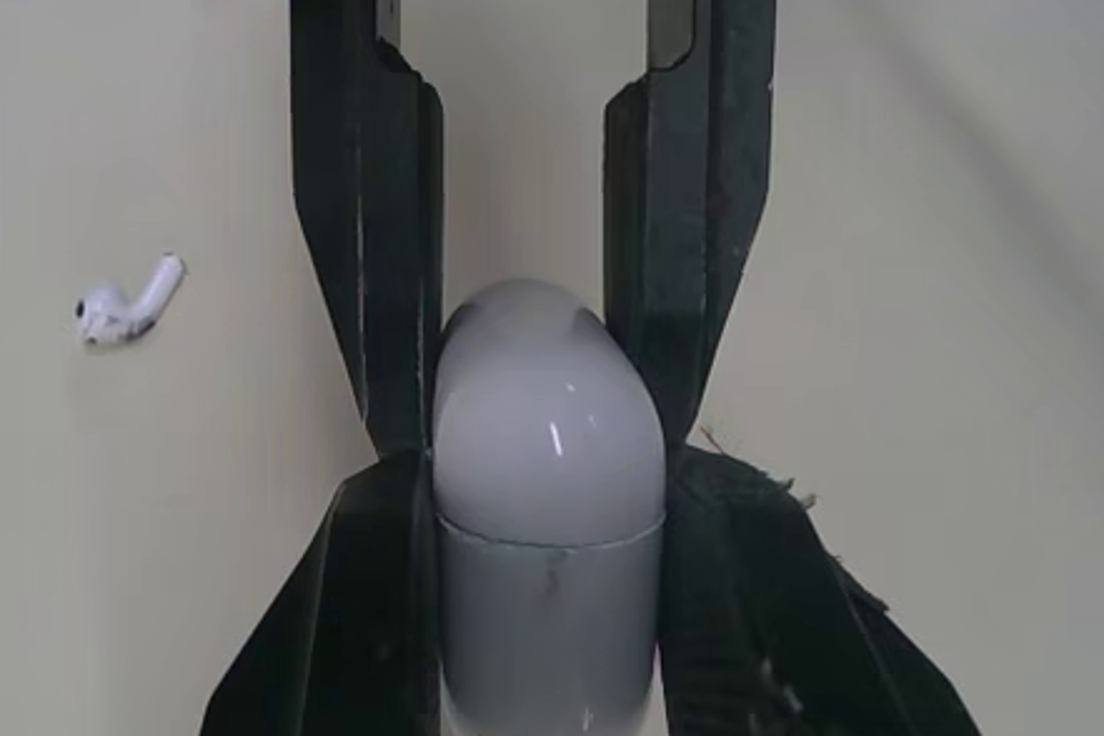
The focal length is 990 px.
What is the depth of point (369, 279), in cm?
9.9
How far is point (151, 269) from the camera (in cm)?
26.0
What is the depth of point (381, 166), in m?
0.100
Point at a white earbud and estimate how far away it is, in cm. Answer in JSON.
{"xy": [103, 316], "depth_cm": 24.8}
